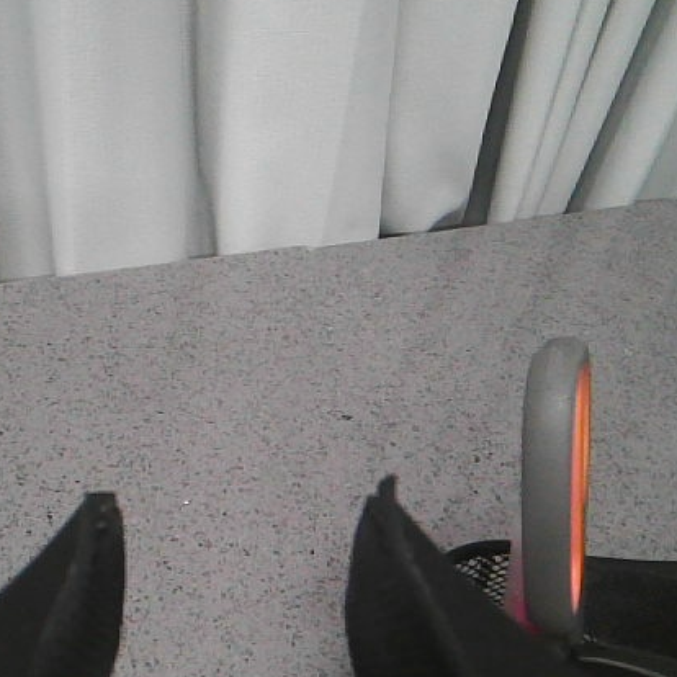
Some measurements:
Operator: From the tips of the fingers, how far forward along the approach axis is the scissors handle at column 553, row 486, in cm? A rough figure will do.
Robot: 2
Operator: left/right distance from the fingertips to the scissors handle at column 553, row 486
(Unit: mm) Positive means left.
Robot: -52
